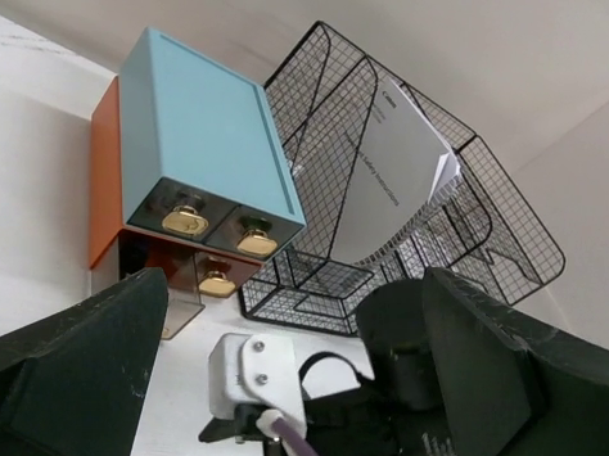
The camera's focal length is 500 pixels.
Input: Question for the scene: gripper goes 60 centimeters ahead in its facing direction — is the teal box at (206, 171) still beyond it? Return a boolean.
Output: false
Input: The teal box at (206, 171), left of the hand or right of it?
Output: My answer: left.
